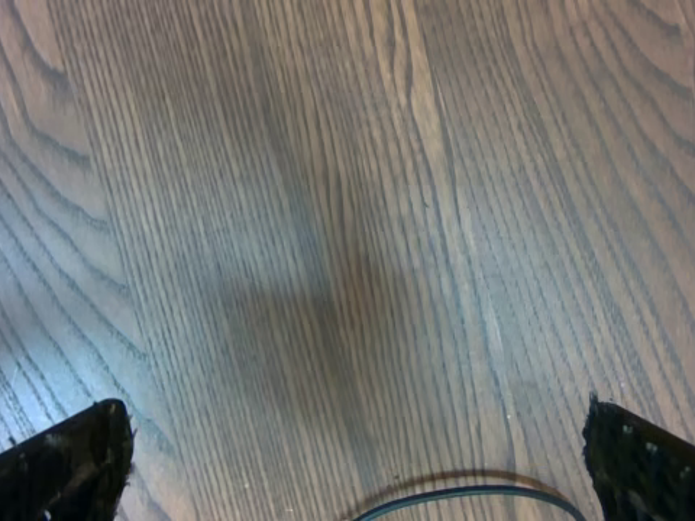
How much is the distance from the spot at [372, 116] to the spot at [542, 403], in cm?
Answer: 16.4 centimeters
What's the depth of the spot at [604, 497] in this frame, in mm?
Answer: 87 millimeters
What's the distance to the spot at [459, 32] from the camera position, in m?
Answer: 0.222 meters
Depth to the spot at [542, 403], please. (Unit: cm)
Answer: 23.2 centimeters
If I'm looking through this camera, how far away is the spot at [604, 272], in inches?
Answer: 9.0 inches
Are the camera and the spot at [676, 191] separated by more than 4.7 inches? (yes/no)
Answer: Yes
